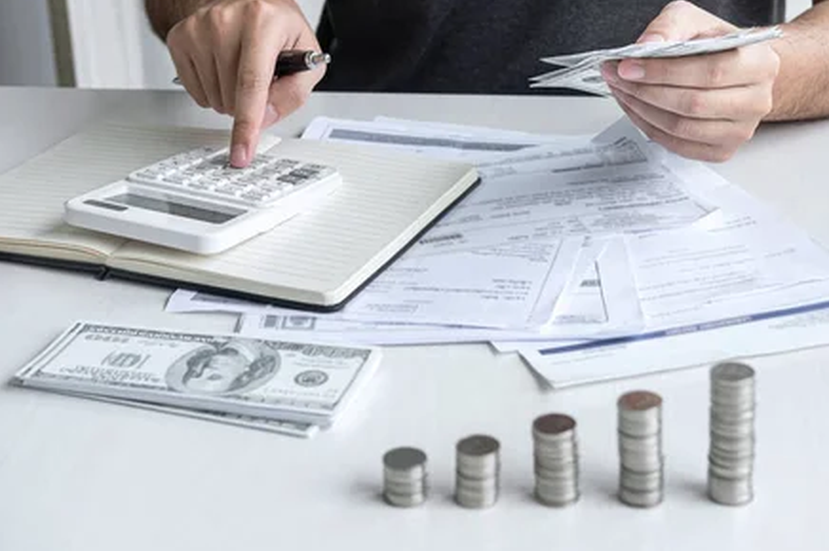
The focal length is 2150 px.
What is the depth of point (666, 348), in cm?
103.9
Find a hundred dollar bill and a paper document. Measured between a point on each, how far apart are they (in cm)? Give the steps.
Hundred dollar bill: at (204, 371), depth ≈ 101.9 cm
Paper document: at (731, 335), depth ≈ 104.9 cm
Offset in the image plane ≈ 25.4 cm
Depth offset = 104.9 − 101.9 = 3.0 cm
Total distance = √(offset in the image plane² + depth offset²) = √(25.4² + 3.0²) = 25.6 cm
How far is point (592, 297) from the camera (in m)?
1.093
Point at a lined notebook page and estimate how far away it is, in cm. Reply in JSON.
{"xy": [324, 230], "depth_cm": 115.2}
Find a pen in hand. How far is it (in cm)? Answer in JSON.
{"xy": [293, 61], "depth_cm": 129.8}
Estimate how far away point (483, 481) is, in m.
0.923
